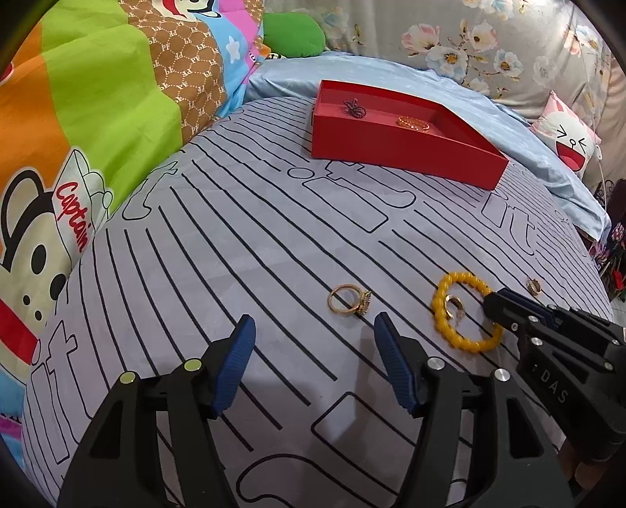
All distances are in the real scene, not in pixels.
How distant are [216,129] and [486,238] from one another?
351 millimetres

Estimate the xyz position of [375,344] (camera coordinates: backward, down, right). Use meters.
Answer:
(-0.122, 0.050, 0.034)

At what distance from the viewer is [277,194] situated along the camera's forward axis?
195 mm

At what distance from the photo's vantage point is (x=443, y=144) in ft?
0.677

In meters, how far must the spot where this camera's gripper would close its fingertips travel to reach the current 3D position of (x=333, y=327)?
0.013

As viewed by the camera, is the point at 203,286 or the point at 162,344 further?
the point at 203,286

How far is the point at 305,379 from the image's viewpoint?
0.108 m

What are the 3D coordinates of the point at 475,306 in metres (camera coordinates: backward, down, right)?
(-0.140, 0.037, 0.115)

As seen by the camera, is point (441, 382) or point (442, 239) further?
point (442, 239)

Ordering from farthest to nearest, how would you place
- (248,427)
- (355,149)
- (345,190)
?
(355,149)
(345,190)
(248,427)

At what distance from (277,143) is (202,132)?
0.127m

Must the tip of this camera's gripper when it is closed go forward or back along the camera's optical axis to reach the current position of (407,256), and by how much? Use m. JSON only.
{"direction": "forward", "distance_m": 0.033}

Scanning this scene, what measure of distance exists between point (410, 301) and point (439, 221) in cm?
9.1

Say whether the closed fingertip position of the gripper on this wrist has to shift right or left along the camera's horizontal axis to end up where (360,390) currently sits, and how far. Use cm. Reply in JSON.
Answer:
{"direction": "right", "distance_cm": 2.4}

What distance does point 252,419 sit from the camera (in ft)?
0.303

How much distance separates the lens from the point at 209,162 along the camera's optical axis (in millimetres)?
225

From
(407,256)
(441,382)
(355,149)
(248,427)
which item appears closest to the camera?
(441,382)

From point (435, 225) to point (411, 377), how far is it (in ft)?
0.500

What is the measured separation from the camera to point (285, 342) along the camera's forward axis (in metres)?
0.120

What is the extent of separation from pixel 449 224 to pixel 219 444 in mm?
230

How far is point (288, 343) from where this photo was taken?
0.393 ft

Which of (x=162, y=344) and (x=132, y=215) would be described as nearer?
(x=162, y=344)

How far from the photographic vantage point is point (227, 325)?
0.123 metres

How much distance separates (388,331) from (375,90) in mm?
430

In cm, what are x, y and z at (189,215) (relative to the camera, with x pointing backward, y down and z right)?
(-17.2, -3.0, -9.8)

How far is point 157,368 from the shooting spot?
0.100 meters

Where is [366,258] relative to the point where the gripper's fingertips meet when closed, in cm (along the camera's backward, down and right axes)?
(-2.9, -3.2, 3.6)
